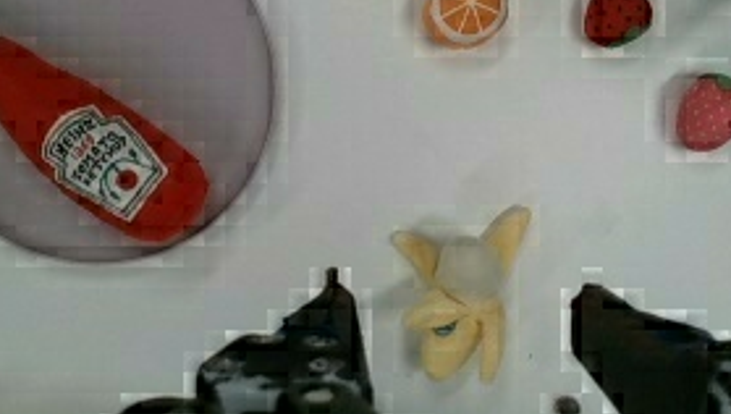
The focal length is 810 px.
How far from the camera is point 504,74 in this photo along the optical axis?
55.3 centimetres

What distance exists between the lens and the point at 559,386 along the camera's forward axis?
56.7cm

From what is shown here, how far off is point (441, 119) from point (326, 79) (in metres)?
0.08

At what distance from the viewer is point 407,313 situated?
0.55 m

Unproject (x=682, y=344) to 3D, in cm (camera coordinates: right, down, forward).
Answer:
(5.4, 2.3, 14.3)

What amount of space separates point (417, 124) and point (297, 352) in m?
0.43

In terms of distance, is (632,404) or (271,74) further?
(271,74)

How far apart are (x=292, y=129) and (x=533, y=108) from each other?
164 millimetres

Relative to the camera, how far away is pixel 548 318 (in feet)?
1.84

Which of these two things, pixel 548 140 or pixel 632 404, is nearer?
pixel 632 404

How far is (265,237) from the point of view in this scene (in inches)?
21.48

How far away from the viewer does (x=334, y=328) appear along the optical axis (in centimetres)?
13.9

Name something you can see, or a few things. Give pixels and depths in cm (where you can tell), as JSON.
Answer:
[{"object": "banana", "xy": [462, 302], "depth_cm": 55.1}, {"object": "table", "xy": [294, 302]}]

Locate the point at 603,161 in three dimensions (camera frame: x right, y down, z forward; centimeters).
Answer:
(16.1, -3.1, 55.9)

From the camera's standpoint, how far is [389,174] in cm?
54.8

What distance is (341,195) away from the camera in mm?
547

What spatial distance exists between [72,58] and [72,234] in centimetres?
11.8
